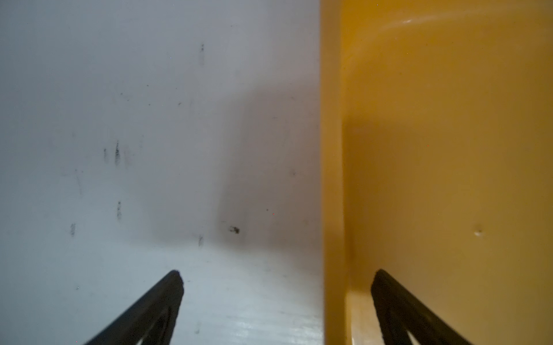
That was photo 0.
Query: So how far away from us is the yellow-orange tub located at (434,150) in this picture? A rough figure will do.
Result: Somewhere near 11 cm.
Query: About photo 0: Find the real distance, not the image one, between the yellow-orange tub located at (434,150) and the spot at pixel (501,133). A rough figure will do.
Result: It comes to 3 cm.
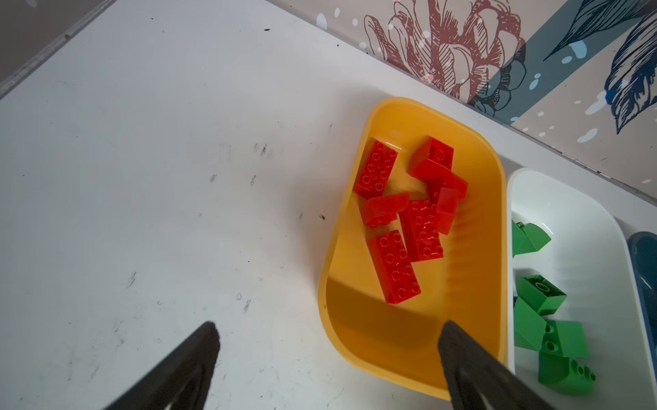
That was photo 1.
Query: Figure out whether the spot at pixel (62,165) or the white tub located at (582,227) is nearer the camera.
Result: The closer one is the spot at pixel (62,165).
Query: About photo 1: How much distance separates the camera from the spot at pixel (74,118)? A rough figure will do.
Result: Looks like 23 cm.
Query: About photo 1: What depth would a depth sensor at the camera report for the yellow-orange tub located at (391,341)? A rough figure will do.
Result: The camera is 23 cm from the yellow-orange tub located at (391,341).
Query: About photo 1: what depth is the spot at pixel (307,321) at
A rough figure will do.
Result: Close to 22 cm.
